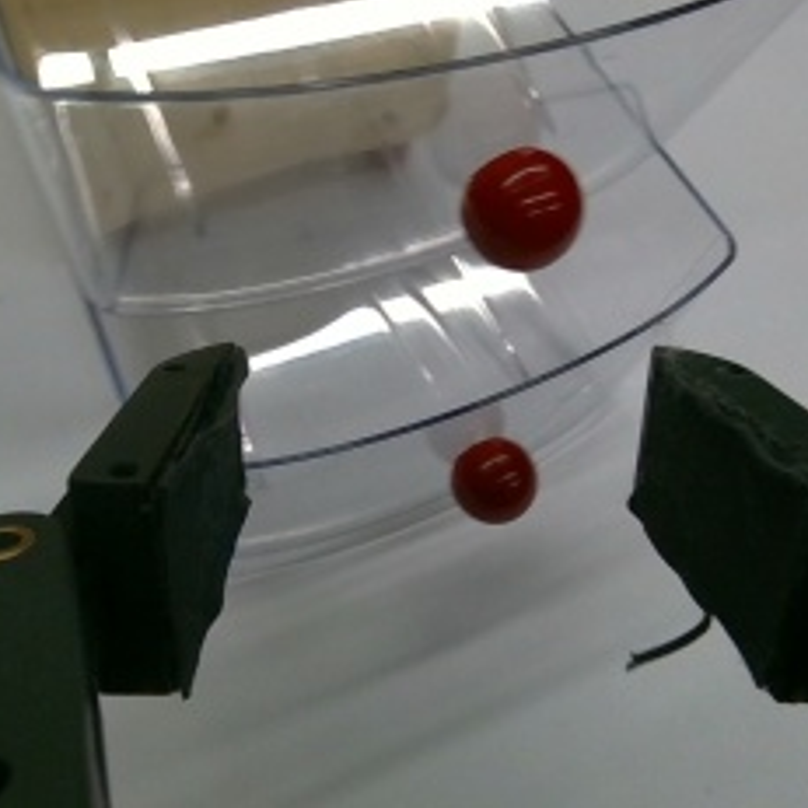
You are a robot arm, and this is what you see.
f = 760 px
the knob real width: 1.7 cm
